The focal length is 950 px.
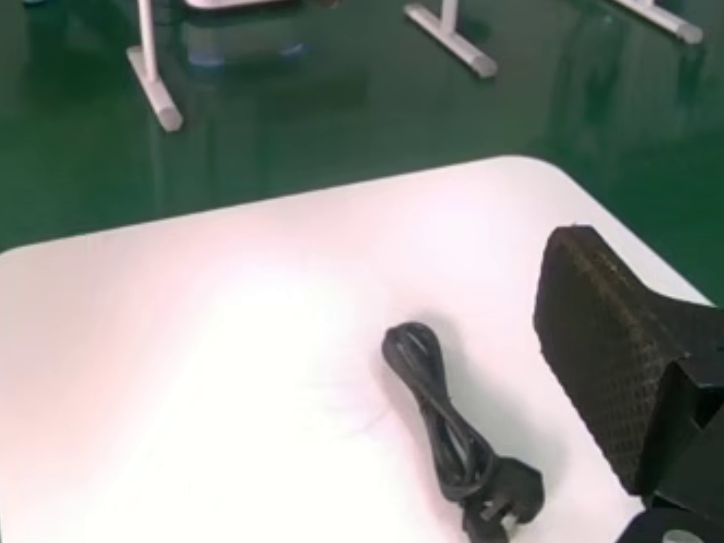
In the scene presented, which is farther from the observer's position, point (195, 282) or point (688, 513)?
point (195, 282)

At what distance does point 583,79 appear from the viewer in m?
2.765

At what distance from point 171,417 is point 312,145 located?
5.823 feet

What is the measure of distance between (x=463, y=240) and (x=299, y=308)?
17.8 cm

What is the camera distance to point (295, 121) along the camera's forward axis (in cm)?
250.8

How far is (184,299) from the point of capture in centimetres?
79.6

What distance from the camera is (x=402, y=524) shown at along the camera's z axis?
64.9 cm

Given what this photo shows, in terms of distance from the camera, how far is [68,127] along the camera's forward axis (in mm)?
2432

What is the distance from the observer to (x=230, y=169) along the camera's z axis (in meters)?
2.313

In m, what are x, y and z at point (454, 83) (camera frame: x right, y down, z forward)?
(0.246, -0.526, 2.722)

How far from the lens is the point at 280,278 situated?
0.832 m

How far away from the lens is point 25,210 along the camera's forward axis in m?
2.132

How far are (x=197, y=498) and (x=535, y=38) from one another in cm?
255.3

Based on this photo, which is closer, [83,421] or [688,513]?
[688,513]

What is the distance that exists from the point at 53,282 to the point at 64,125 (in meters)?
1.777

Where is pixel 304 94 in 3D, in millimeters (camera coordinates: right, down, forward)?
(-166, -489, 2627)

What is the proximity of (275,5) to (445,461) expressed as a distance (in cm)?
267.9

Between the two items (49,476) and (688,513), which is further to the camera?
(49,476)

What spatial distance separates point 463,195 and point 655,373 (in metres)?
0.831

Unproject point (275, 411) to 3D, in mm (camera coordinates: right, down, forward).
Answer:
(-66, 102, 710)

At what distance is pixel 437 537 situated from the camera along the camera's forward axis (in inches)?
25.32
